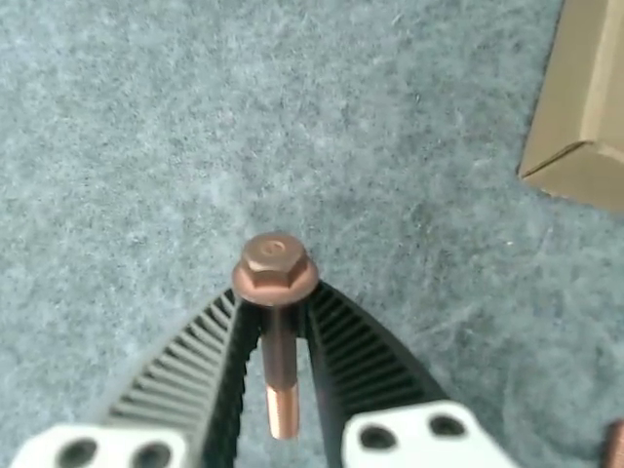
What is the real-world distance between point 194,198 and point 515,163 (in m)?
0.13

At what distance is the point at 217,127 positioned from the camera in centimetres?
18.6

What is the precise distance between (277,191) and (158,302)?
6.5 cm

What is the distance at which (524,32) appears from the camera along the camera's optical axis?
0.19m

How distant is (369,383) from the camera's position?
8.8cm

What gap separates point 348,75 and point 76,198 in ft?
0.41

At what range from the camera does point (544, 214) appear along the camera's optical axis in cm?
17.7

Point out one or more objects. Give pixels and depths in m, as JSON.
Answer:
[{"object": "copper hex-head bolt", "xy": [280, 341], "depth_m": 0.117}]

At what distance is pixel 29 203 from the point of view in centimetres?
18.3

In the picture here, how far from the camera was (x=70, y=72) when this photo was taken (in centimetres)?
19.2

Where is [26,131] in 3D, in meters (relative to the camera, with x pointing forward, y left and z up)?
(0.188, 0.121, 0.044)

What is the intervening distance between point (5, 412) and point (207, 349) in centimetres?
12.8

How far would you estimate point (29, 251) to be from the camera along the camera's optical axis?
0.588 feet

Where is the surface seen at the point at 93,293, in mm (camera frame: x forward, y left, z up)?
(176, 86, -23)

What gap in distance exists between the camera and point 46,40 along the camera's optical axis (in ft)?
0.64

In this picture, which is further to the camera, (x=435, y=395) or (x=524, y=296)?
(x=524, y=296)

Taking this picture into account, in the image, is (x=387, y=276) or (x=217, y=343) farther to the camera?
(x=387, y=276)
